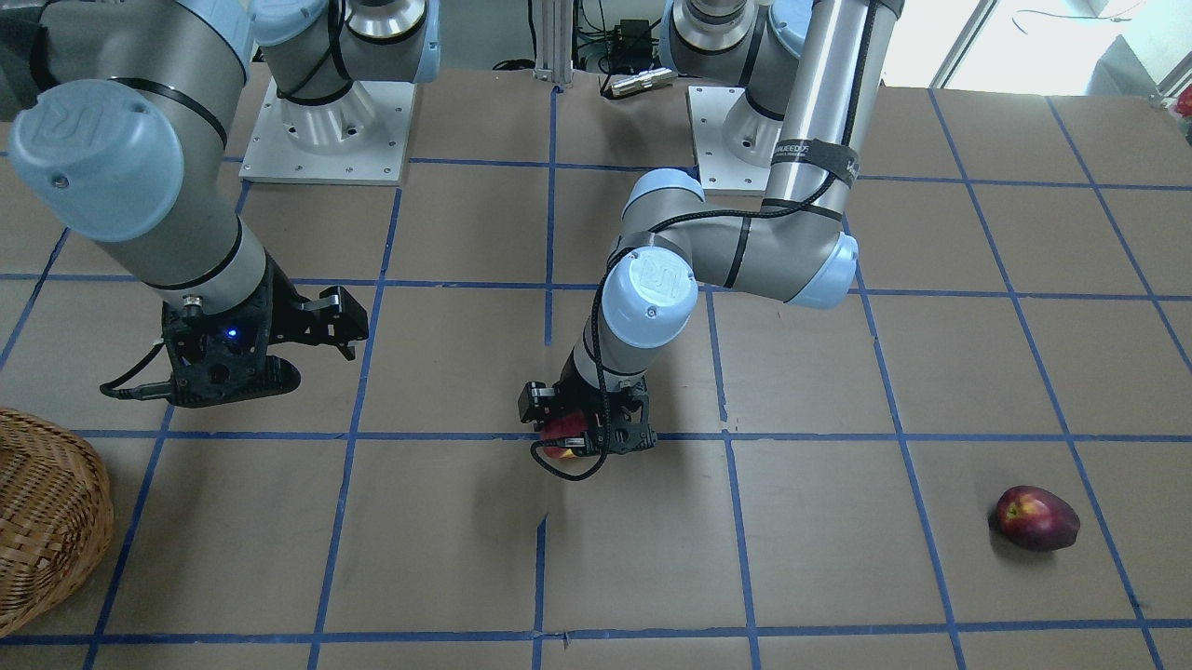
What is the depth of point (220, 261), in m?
0.423
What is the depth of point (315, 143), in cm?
104.8
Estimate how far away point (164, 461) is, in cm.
81.0
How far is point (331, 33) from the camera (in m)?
0.904
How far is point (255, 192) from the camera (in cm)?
103.6
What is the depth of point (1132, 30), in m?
2.412
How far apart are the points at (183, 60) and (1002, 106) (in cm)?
132.9
